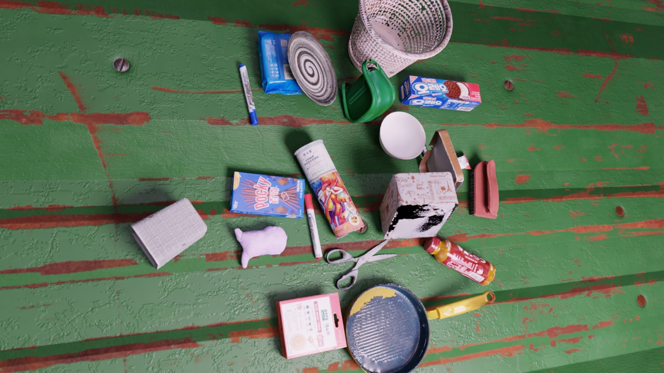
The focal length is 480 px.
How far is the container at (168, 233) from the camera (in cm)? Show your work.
Opposite edges: (141, 249), (197, 211)
True size across the line of sight ≈ 12.9 cm
Size in the image = √((197 − 141)² + (249 − 211)²) = 68 px
Distance = focal length × true size / size in the image = 480 × 12.9 / 68 = 91.1 cm
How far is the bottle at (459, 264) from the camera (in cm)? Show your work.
Opposite edges: (425, 241), (494, 279)
True size across the line of sight ≈ 18.5 cm
Size in the image = √((494 − 425)² + (279 − 241)²) = 79 px
Distance = focal length × true size / size in the image = 480 × 18.5 / 79 = 112.4 cm
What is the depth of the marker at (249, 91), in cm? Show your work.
Opposite edges: (241, 63), (255, 125)
True size across the line of sight ≈ 14.4 cm
Size in the image = √((255 − 241)² + (125 − 63)²) = 64 px
Distance = focal length × true size / size in the image = 480 × 14.4 / 64 = 108.0 cm
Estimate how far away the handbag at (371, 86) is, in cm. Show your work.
Opposite edges: (345, 117), (387, 76)
True size across the line of sight ≈ 13.7 cm
Size in the image = √((387 − 345)² + (117 − 76)²) = 59 px
Distance = focal length × true size / size in the image = 480 × 13.7 / 59 = 111.5 cm
